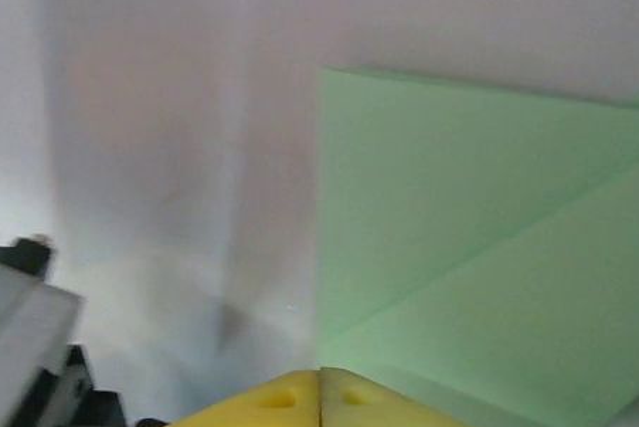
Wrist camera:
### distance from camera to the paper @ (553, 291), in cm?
The paper @ (553, 291) is at a depth of 9.3 cm.

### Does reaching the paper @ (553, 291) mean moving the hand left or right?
Aligning the TCP with the paper @ (553, 291) requires a shift to the right.

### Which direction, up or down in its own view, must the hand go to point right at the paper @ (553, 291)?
In this camera frame, the fingers aim at the paper @ (553, 291) once they move up.

